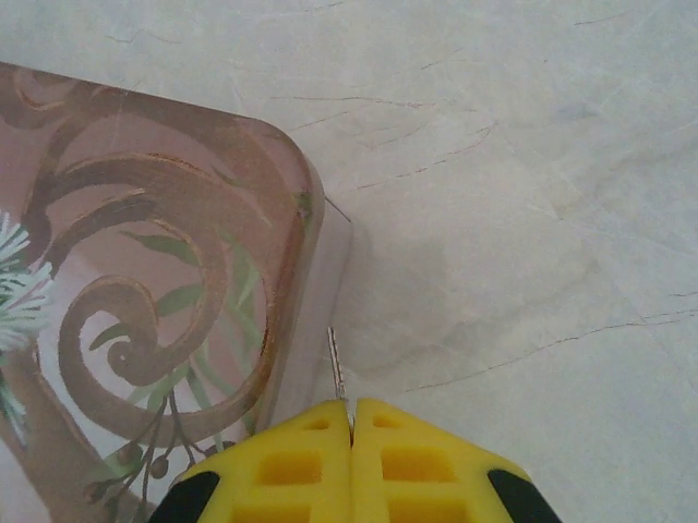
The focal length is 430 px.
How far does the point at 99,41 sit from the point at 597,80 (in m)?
0.19

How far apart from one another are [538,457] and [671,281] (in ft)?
0.25

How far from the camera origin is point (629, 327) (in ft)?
0.47

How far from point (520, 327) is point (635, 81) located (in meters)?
0.09

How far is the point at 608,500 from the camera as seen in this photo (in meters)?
0.14

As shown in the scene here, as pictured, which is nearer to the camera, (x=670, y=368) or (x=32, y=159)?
(x=32, y=159)

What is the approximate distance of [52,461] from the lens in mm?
81

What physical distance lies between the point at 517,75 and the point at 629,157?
0.156ft

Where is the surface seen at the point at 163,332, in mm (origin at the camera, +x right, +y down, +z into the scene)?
(-34, 13, 81)

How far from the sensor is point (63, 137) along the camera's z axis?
0.09 metres

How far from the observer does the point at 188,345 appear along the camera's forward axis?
0.264 feet

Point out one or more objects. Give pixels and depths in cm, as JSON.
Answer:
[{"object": "key", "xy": [336, 369], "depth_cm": 15.7}]

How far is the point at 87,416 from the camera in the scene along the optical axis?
0.08 m

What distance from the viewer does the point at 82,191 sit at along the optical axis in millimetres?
85

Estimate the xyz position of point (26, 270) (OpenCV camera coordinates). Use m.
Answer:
(-0.063, 0.002, 0.084)

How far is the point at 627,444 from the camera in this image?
5.69 inches

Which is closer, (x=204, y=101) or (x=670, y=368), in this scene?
(x=670, y=368)

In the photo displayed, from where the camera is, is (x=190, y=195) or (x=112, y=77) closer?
(x=190, y=195)
